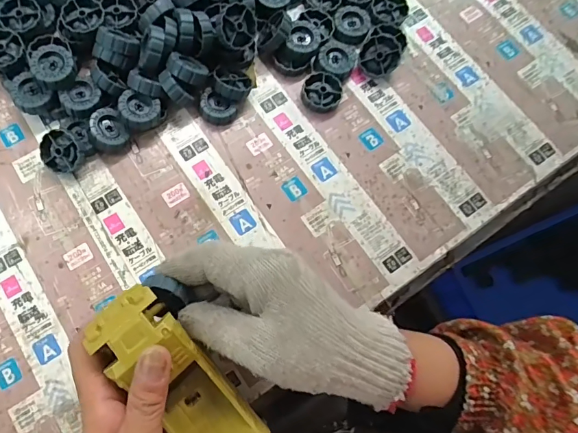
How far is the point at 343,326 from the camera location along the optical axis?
265mm

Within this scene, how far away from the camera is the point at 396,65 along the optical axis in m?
0.44

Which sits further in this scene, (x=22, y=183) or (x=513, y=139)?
(x=513, y=139)

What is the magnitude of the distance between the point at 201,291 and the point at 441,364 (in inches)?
6.63

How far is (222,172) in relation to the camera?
38.6cm

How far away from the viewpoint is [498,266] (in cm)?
113.0

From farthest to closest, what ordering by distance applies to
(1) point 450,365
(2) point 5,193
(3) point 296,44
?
(3) point 296,44 > (2) point 5,193 > (1) point 450,365

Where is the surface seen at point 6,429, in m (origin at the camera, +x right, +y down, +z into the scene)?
(-0.224, 0.171, 0.294)

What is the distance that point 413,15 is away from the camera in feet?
1.59

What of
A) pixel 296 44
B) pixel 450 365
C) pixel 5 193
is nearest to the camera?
pixel 450 365

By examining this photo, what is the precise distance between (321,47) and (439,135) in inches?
5.77

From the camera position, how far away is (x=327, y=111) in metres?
0.42

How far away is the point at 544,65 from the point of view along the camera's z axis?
1.584ft

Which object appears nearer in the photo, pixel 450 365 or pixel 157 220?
pixel 450 365

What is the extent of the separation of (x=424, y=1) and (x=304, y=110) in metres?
0.20

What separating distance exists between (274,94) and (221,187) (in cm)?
11.3

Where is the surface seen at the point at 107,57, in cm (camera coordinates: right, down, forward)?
(-16.7, -14.6, 35.5)

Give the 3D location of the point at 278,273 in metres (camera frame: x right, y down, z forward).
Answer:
(-0.009, 0.035, 0.261)

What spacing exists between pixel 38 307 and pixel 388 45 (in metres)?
0.41

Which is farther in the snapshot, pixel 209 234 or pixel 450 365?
pixel 209 234

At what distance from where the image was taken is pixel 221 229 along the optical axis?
0.37m

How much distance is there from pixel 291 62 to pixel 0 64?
277mm

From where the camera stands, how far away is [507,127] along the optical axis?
46.0 centimetres
